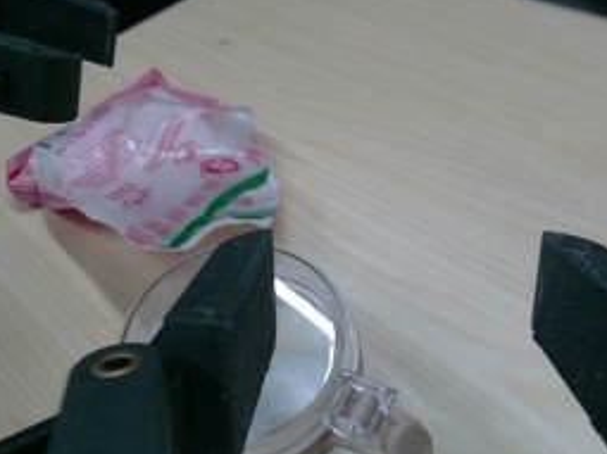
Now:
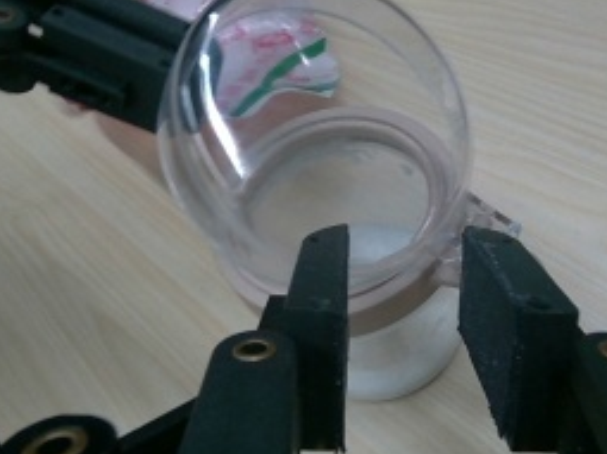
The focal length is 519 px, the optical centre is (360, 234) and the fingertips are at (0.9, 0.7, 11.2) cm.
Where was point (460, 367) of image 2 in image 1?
out of view
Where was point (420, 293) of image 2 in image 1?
[318, 453]
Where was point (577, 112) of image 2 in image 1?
[491, 250]
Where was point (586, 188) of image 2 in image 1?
[494, 325]
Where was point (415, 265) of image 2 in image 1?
[313, 432]
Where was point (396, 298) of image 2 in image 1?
out of view
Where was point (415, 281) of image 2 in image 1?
[313, 444]
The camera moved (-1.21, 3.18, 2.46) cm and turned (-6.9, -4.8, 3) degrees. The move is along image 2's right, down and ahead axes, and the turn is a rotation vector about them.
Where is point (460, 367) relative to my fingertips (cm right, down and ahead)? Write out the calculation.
In image 1: out of view, so can't triangulate
Depth by eye ~ 21.8 cm
Right of the camera = (x - centre x) * depth / focal length = (460 - 360) * 21.8 / 519 = 4.2 cm
Down from the camera = (y - centre y) * depth / focal length = (367 - 234) * 21.8 / 519 = 5.6 cm
From the fingertips = (right, down, depth) - fingertips = (4.2, 5.6, 21.8) - (0.9, 0.7, 11.2) = (3.3, 4.9, 10.6) cm
Would closing now pinch that exact spot? no
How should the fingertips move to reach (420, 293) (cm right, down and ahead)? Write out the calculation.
In image 1: (318, 453)
Lens distortion: small
With the camera's turn undone = (318, 453) rotated by (6.9, 4.8, -3) degrees = (372, 383)
Parallax in y = 383 - 293 = 90 px
Pixels from centre = 383 - 234 = 149 px
Depth = (focal length * move down - pixels from centre * move ahead) / parallax = (519 * 3.18 - 149 * 2.46) / 90 = (1650.42 - 366.54) / 90 = 1283.88 / 90 = 14.3 cm
Right of the camera = (x - centre x) * depth / focal length = (420 - 360) * 14.3 / 519 = 1.7 cm
Down from the camera = (y - centre y) * depth / focal length = (293 - 234) * 14.3 / 519 = 1.6 cm
From the fingertips = (right, down, depth) - fingertips = (1.7, 1.6, 14.3) - (0.9, 0.7, 11.2) = (0.8, 0.9, 3.1) cm
Would closing now pinch that exact spot? no
